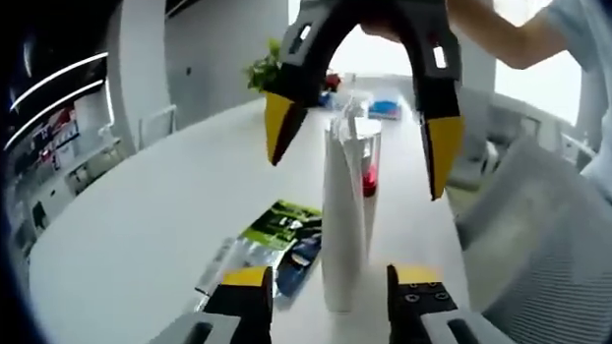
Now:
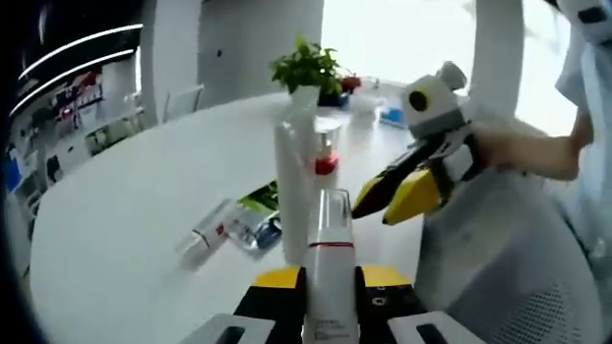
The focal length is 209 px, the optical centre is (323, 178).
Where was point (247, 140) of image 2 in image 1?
[233, 157]
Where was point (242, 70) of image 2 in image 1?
[214, 84]
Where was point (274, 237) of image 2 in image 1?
[298, 277]
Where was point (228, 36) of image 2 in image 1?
[195, 52]
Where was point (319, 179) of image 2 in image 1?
[366, 203]
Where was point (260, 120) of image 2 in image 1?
[245, 133]
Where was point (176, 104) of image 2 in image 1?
[150, 128]
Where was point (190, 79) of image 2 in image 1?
[161, 100]
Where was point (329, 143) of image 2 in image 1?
[367, 153]
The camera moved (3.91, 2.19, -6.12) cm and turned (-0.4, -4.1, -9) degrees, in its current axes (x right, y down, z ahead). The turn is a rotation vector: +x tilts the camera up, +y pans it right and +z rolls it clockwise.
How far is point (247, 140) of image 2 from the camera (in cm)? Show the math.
Same point in image 1: (233, 157)
Lens distortion: too large to triangulate
Estimated depth ≈ 60.0 cm
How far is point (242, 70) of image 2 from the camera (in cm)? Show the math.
Same point in image 1: (214, 84)
Lens distortion: too large to triangulate
Estimated depth ≈ 240.3 cm
